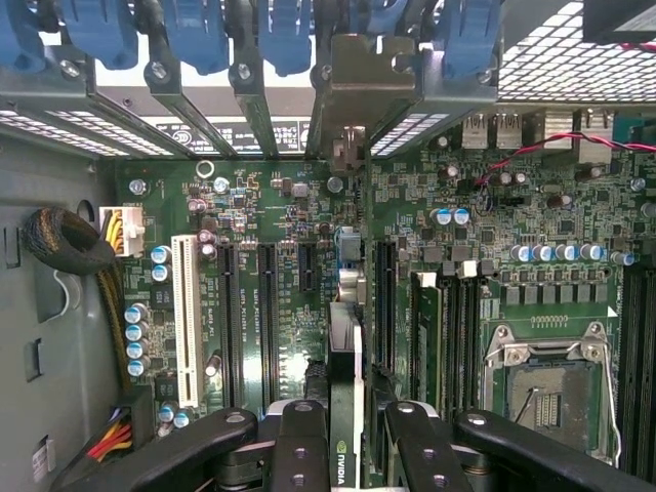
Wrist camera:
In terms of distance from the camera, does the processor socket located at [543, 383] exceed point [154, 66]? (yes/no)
yes
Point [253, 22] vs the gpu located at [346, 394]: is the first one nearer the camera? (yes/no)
yes
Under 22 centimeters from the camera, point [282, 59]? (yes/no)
yes
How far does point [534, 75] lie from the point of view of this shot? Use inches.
6
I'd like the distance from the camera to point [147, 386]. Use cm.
21
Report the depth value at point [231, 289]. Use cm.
21
